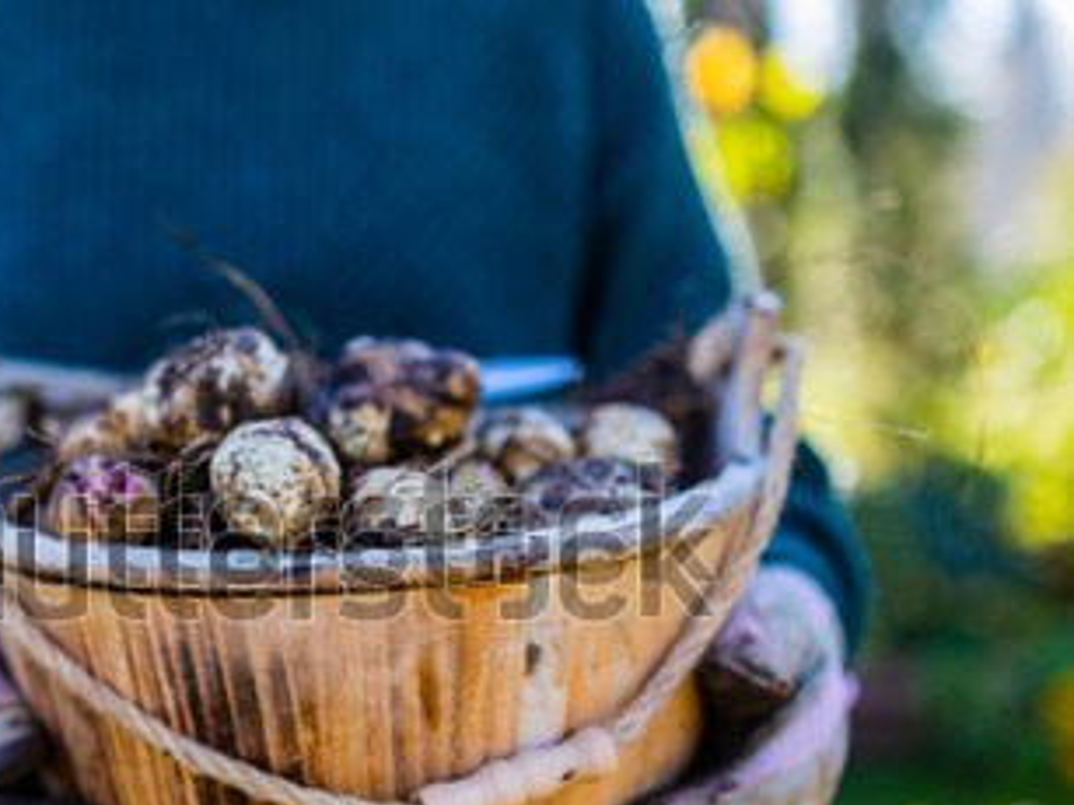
Depth estimate for the basket rope handle, please. 99.2 cm
Give the depth of the wooden basket at 365,705 relative to the camera. 98.6 cm
I want to know how far point 99,652 is from the camera. 100.2 cm
